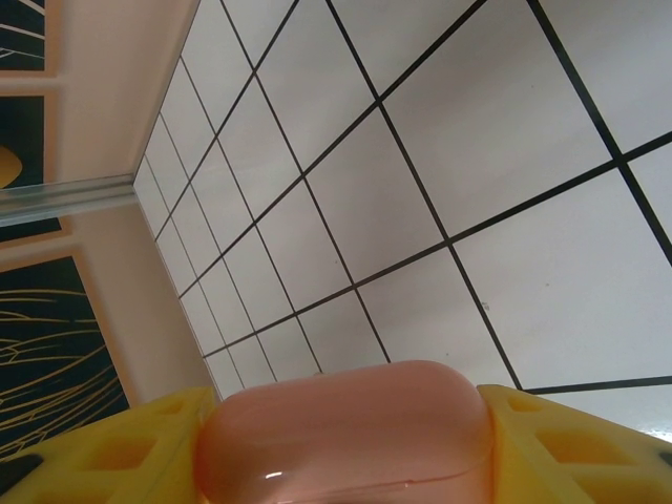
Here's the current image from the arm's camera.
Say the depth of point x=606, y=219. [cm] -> about 18.9 cm
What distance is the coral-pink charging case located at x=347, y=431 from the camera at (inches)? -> about 2.9 in
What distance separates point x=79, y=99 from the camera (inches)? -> about 19.3 in
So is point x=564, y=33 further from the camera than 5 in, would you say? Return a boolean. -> true
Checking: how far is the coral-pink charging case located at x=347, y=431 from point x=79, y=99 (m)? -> about 0.561 m
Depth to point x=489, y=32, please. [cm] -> about 20.4 cm
